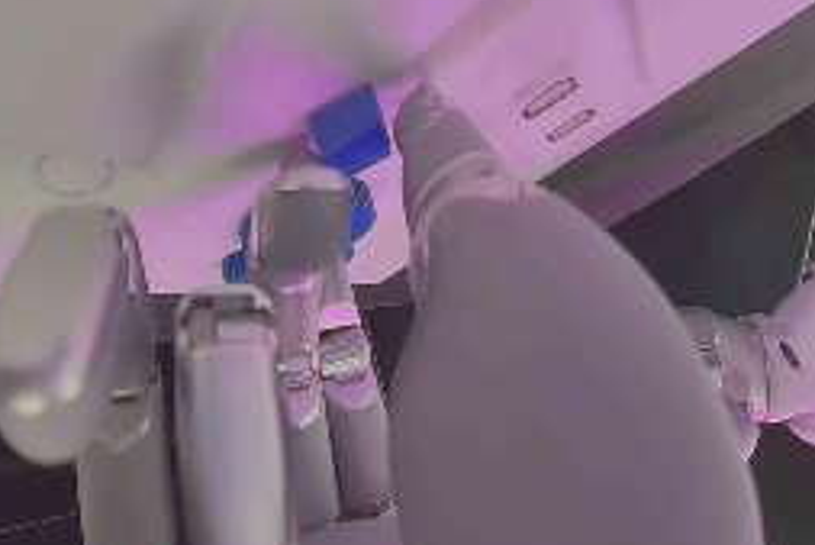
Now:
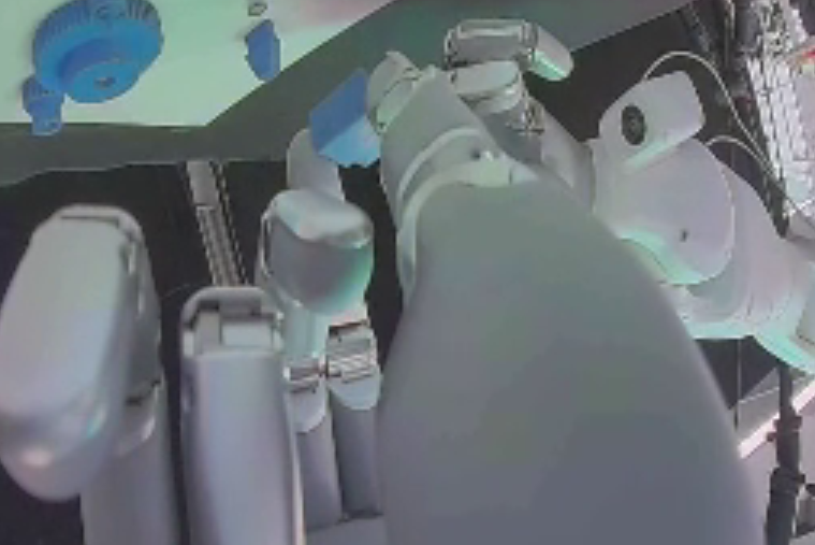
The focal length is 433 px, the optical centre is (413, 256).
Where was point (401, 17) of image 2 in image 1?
[590, 170]
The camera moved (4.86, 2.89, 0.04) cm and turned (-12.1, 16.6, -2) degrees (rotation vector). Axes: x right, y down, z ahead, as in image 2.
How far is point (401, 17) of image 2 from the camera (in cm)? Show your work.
Match in image 1: (590, 170)
Lens distortion: too large to triangulate
Depth ≈ 30.3 cm
